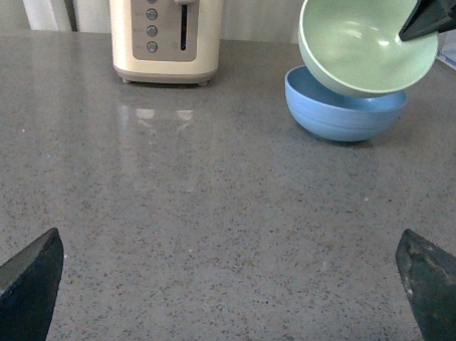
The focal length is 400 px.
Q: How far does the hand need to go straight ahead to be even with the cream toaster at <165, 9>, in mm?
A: 445 mm
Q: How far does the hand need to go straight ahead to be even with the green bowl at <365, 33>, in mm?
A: 398 mm
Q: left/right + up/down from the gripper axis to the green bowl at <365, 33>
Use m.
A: 0.198 m to the right, then 0.036 m down
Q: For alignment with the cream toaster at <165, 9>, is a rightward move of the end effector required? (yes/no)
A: no
